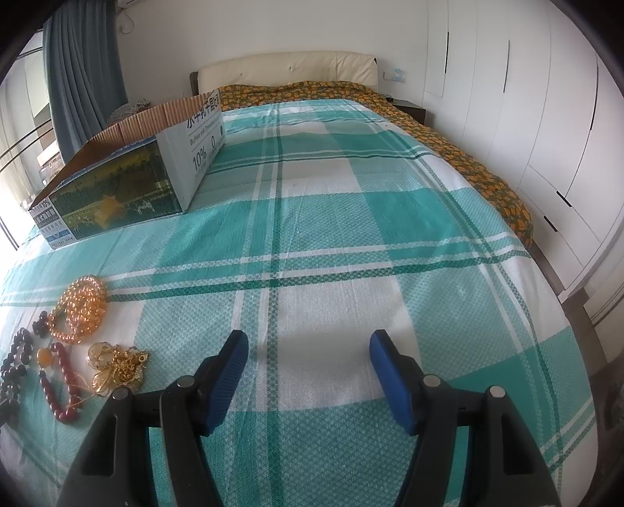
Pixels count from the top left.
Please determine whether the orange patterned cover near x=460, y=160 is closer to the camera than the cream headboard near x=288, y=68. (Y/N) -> Y
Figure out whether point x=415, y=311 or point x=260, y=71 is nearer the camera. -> point x=415, y=311
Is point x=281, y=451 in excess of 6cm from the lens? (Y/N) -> Y
